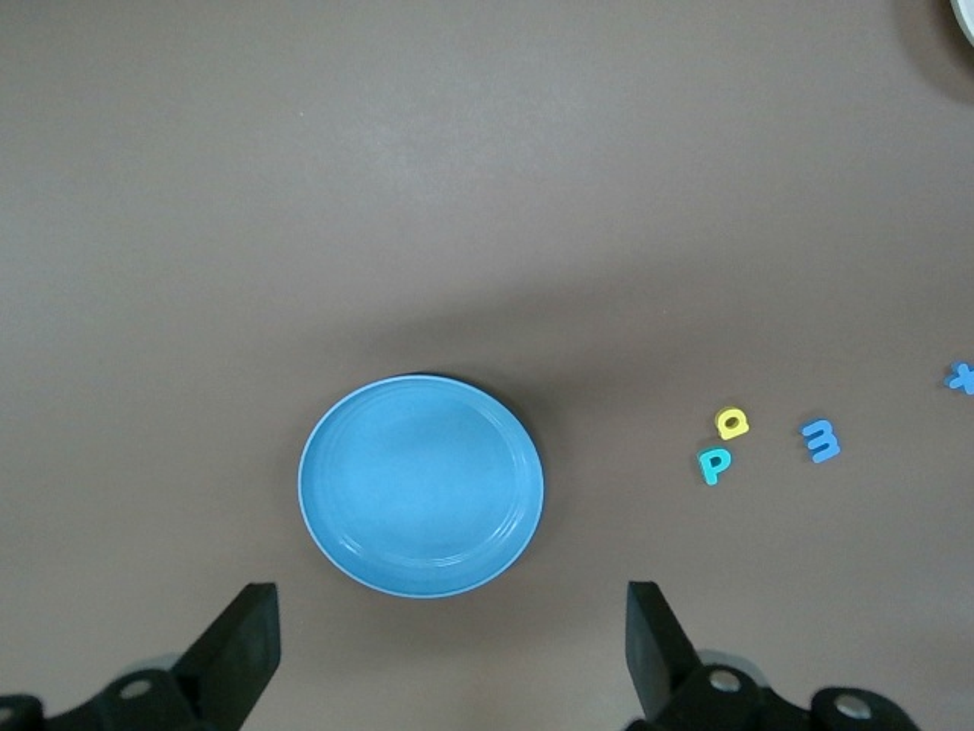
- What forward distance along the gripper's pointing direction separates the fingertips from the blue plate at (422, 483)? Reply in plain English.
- Roughly 0.326 meters ahead of the tips.
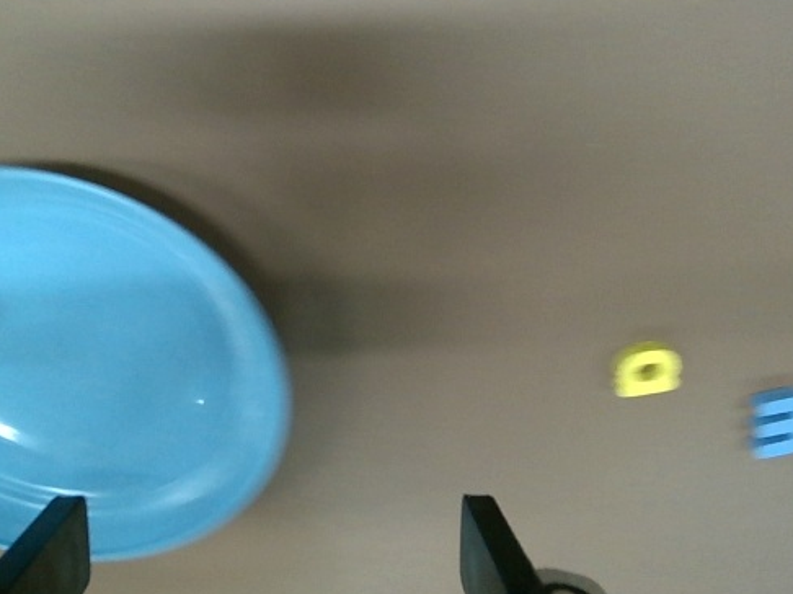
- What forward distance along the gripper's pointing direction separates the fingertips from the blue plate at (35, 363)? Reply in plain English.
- Roughly 0.114 meters ahead of the tips.
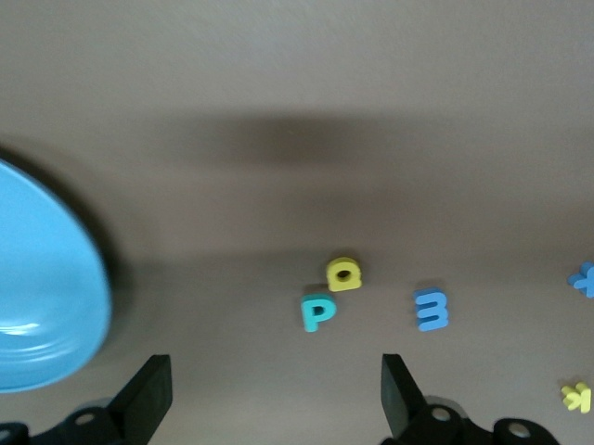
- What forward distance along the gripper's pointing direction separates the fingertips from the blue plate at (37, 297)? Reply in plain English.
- Roughly 0.099 meters ahead of the tips.
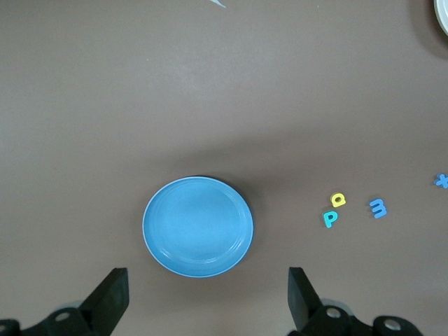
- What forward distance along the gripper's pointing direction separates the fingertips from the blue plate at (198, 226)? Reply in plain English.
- Roughly 0.335 meters ahead of the tips.
